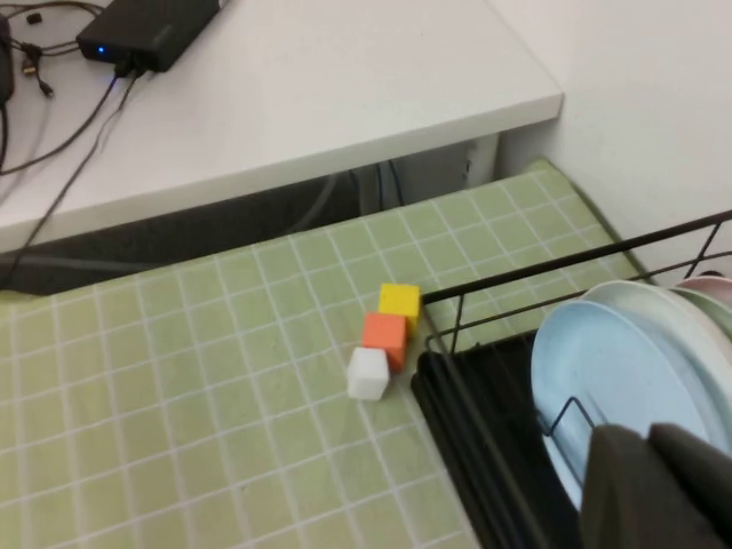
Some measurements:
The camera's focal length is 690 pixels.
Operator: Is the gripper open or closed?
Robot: It can't be told for sure, because only a blurry dark part shows at the bottom right corner.
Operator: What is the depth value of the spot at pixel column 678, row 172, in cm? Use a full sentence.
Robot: The distance from the camera to the spot at pixel column 678, row 172 is 61.8 centimetres.
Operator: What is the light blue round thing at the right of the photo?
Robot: It is a plate.
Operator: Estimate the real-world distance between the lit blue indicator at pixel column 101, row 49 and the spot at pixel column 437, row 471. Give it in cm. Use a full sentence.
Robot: The distance from the lit blue indicator at pixel column 101, row 49 to the spot at pixel column 437, row 471 is 64.9 centimetres.
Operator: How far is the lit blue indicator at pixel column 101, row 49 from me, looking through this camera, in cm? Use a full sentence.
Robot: The z-distance from the camera to the lit blue indicator at pixel column 101, row 49 is 85.2 centimetres.
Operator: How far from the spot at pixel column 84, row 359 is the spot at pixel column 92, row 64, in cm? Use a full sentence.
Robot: The distance of the spot at pixel column 92, row 64 from the spot at pixel column 84, row 359 is about 42.2 centimetres.
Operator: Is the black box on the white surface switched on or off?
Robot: It appears to be on, as a small light on it is lit.
